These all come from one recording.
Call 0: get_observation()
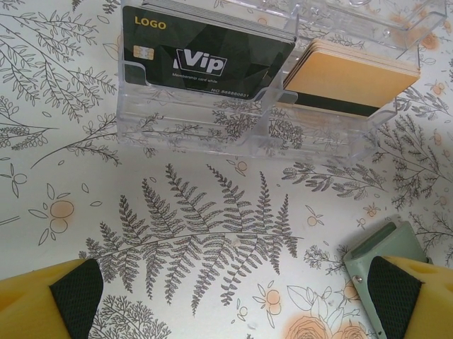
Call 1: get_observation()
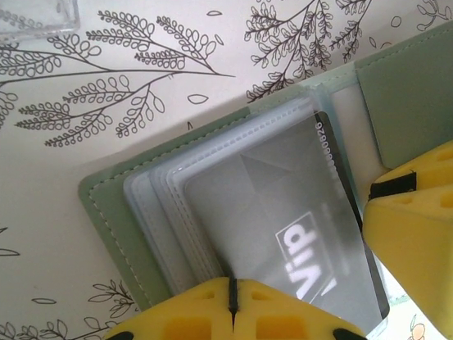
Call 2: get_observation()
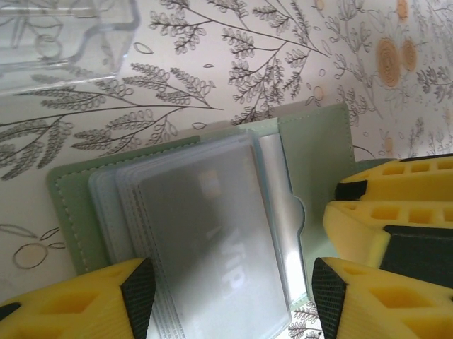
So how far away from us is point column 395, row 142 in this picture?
Approx. 8.9 inches.
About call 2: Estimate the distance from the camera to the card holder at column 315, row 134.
Approx. 6.2 inches.
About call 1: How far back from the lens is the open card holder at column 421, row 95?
Approx. 4.8 inches.
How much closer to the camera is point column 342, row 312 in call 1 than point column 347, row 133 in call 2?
2.6 inches.
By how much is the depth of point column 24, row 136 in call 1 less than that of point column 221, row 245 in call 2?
1.5 inches.
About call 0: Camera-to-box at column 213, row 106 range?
Approx. 8.5 inches.
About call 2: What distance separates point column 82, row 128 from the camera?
Approx. 3.7 inches.
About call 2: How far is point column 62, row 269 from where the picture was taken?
Approx. 3.6 inches.
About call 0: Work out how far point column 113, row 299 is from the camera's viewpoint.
Approx. 6.6 inches.
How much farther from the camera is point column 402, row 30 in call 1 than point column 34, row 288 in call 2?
1.9 inches.
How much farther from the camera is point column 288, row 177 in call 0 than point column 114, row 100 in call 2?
5.0 inches.
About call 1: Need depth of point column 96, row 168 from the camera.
Approx. 3.5 inches.
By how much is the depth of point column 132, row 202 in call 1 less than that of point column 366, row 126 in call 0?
7.0 inches.
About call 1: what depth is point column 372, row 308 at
Approx. 4.6 inches.
